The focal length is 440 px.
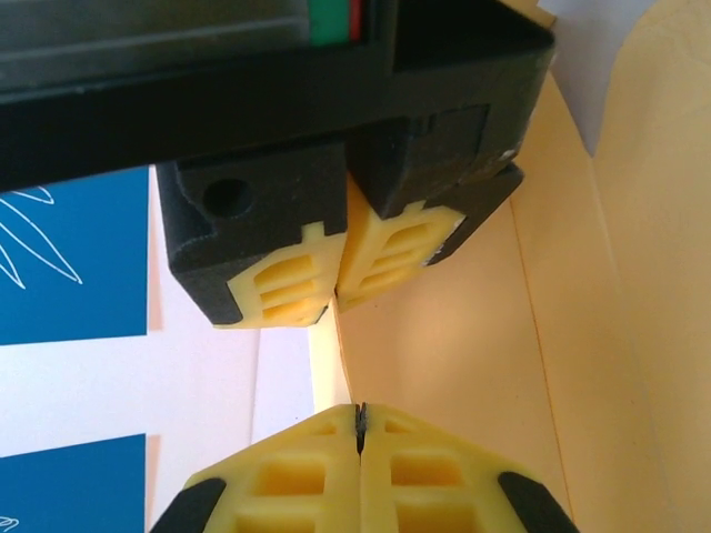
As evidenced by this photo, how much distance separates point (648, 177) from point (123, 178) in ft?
1.441

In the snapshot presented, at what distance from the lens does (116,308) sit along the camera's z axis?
1.505ft

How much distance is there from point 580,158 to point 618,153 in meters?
0.014

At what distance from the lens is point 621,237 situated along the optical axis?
0.476 feet

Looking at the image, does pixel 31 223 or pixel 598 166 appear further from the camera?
pixel 31 223

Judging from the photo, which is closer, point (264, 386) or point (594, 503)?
point (594, 503)

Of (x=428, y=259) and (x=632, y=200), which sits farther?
(x=632, y=200)

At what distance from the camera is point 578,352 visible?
0.517 feet

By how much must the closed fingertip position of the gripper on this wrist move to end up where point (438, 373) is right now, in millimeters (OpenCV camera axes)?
(28, 4, 64)

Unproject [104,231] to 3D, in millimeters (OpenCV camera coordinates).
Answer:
(-252, -34, 435)

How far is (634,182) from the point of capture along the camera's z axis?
14.1 cm

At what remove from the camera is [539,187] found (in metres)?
0.172

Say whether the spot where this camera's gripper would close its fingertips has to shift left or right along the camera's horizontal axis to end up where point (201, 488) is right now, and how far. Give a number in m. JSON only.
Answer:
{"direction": "left", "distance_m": 0.023}

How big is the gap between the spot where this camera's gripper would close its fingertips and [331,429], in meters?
0.015

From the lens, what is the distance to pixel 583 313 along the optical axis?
0.156 meters

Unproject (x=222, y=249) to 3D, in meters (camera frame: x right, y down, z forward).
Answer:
(-0.018, -0.002, 0.059)

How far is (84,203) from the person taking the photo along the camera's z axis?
420mm

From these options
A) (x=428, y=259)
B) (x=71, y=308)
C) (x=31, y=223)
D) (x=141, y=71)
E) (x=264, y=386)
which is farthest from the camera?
(x=264, y=386)

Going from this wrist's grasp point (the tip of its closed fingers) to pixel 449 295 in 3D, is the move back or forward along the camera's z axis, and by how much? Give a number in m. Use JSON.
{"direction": "forward", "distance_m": 0.070}

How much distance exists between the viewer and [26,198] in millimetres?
399

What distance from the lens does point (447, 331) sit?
6.37 inches

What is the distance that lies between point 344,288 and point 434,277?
72 millimetres

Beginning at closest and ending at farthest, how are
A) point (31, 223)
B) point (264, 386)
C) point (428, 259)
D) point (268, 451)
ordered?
point (268, 451) < point (428, 259) < point (31, 223) < point (264, 386)

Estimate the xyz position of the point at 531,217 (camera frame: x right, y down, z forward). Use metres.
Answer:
(0.070, -0.020, 0.174)

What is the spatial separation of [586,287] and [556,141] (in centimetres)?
5.6

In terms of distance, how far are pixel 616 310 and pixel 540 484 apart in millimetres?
107

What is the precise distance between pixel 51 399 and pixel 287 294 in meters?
0.501
